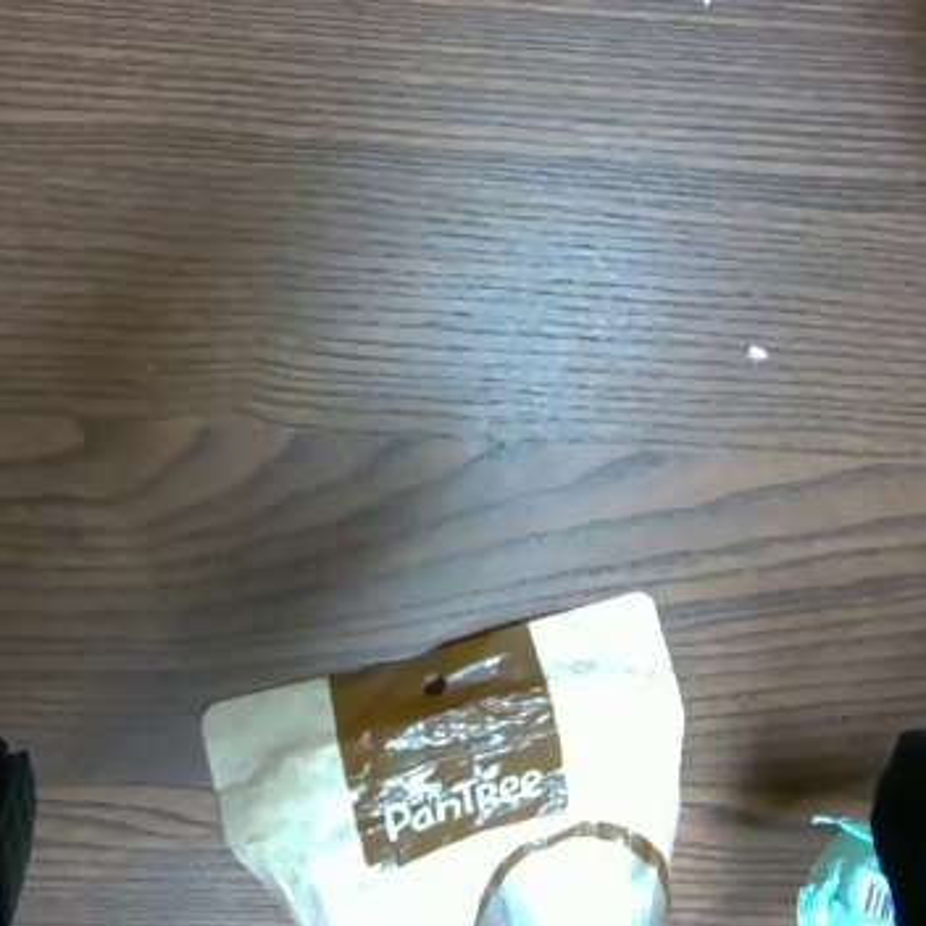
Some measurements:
**Question:** How broad is the tan label at 448,711? A rough figure will do.
**Answer:** About 3 inches across.

**Question:** How far is the tan label at 448,711 from where the picture was taken? A rough figure will do.
**Answer:** Around 11 inches.

**Question:** How far into the scene is the teal plastic-wrapped packet at 845,906, counting from the camera? A rough figure will do.
**Answer:** I'd estimate 11 inches.

